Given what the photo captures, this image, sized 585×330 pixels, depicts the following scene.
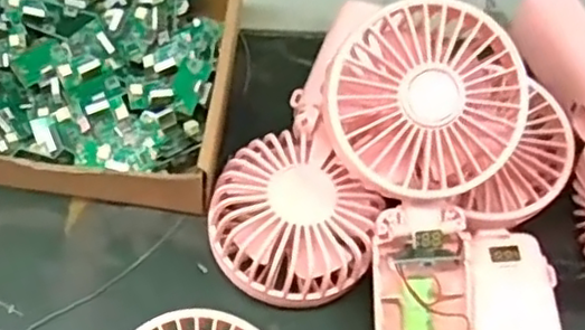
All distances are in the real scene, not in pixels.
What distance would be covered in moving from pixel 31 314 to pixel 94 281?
3.8 centimetres

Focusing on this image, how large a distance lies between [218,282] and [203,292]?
0.033ft

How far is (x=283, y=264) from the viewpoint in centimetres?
35.1

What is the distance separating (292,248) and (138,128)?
0.109 metres

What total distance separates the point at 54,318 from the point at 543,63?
30.6 cm

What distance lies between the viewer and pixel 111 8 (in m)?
0.408

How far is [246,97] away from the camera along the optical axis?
17.06 inches

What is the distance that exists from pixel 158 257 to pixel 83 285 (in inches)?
1.71

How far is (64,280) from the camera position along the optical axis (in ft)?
1.195

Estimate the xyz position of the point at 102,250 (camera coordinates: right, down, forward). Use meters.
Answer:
(-0.105, 0.046, 0.376)

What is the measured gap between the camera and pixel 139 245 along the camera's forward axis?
37.8 centimetres

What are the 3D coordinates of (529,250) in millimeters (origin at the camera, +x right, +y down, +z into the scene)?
(115, 44, 369)

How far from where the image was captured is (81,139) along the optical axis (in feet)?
1.220

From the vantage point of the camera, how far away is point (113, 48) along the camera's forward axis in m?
0.399

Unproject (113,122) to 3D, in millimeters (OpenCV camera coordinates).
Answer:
(-99, -23, 383)

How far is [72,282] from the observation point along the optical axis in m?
0.365

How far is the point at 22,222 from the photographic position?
1.240ft
